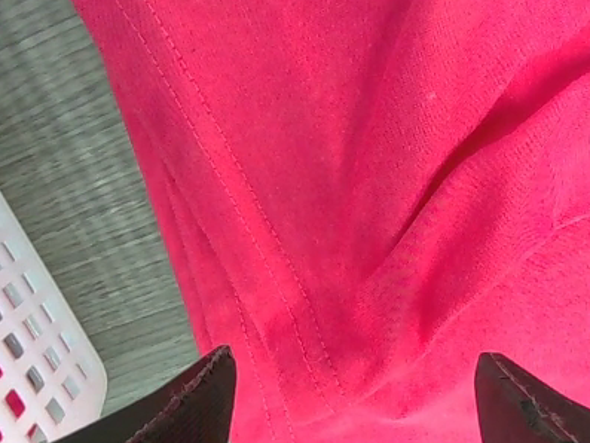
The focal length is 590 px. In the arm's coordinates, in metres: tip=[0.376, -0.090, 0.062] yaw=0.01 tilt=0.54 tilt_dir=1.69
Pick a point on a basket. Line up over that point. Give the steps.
Basket: at (0, 369)
Going straight down, the gripper lands at: (368, 305)
Error right in the image ~ -0.086 m
Error up in the image ~ 0.002 m
Image right, in the arm's axes = (cos(yaw), sin(yaw)) = (cos(0.01), sin(0.01)) = (1.000, 0.010)
Image up, in the arm's axes = (-sin(yaw), cos(yaw)) = (-0.010, 1.000)
Move = error right * image right + error up * image up = -0.086 * (1.000, 0.010) + 0.002 * (-0.010, 1.000) = (-0.086, 0.001) m
Target = tip + move = (0.376, -0.090) + (-0.086, 0.001) = (0.290, -0.089) m
Length of the move = sqrt((-0.086)**2 + 0.001**2) = 0.086 m
Lined up already (within 0.02 m)? 0.086 >= 0.02, so no
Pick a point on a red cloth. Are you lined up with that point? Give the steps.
Red cloth: at (555, 149)
Going straight down, the gripper lands at: (368, 305)
Error right in the image ~ 0.052 m
Error up in the image ~ 0.050 m
Image right, in the arm's axes = (cos(yaw), sin(yaw)) = (cos(0.01), sin(0.01)) = (1.000, 0.010)
Image up, in the arm's axes = (-sin(yaw), cos(yaw)) = (-0.010, 1.000)
Move = error right * image right + error up * image up = 0.052 * (1.000, 0.010) + 0.050 * (-0.010, 1.000) = (0.051, 0.051) m
Target = tip + move = (0.376, -0.090) + (0.051, 0.051) = (0.427, -0.039) m
Length of the move = sqrt(0.051**2 + 0.051**2) = 0.072 m
Lined up (within 0.02 m)? 0.072 >= 0.02, so no
